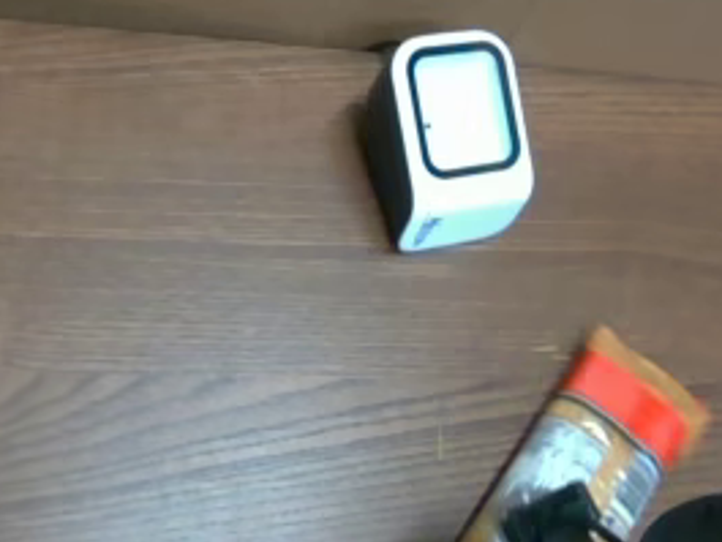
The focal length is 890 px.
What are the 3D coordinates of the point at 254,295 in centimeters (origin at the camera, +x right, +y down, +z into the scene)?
(-7.1, 1.6, 57.6)

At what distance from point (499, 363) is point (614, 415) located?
84mm

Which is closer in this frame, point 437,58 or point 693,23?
point 437,58

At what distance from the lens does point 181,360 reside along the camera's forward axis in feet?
1.78

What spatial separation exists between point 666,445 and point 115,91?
1.466 ft

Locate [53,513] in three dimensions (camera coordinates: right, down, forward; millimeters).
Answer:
(-176, 138, 480)

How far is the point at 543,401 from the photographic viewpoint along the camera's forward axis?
614 mm

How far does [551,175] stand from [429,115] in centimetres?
15.5

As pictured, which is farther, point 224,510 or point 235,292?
point 235,292

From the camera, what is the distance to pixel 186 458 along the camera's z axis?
518 millimetres

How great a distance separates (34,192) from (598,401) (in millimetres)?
401

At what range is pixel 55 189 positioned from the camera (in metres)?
0.56

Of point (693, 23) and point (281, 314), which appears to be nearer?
point (281, 314)

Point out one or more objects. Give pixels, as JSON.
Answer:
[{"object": "orange-ended snack packet", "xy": [557, 475]}]

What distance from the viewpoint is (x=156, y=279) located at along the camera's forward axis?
55.8 centimetres

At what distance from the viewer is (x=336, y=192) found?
628mm

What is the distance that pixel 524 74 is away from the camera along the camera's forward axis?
72.6 centimetres

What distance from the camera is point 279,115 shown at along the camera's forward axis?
63.8cm
